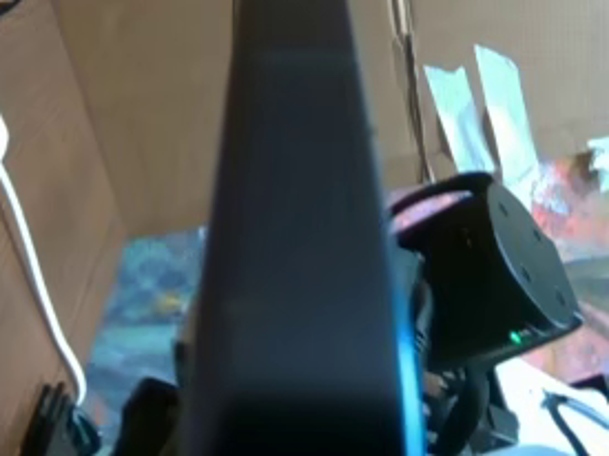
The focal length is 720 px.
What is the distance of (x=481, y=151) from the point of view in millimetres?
1001

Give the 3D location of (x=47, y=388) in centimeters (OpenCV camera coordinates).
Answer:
(-23.7, 14.8, 65.1)

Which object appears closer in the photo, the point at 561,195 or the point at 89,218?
the point at 89,218

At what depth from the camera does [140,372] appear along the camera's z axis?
1.126 metres

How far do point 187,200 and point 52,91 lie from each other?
0.263 metres

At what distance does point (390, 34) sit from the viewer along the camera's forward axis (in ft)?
3.015

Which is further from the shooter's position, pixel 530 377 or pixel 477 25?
pixel 477 25

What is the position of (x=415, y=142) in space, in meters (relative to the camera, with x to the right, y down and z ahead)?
(0.147, -0.117, 0.990)

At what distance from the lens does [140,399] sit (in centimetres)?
23.3

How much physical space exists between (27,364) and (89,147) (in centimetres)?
36.6

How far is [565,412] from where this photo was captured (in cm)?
43.2

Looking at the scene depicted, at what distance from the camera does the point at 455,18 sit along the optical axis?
915 mm

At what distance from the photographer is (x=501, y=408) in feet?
1.180

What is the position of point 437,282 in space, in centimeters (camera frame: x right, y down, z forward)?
(4.6, 1.9, 26.0)

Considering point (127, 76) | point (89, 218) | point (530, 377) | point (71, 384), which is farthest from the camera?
point (127, 76)

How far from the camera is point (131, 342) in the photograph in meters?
1.105

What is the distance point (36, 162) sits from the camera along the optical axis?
730 mm

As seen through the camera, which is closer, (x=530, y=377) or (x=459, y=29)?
(x=530, y=377)

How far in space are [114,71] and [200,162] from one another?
170mm

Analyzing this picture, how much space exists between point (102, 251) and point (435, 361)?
27.56 inches

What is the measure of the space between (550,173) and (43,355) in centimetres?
71.5

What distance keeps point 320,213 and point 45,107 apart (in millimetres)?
786

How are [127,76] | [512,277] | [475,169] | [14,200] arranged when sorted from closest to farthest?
[512,277] < [14,200] < [127,76] < [475,169]
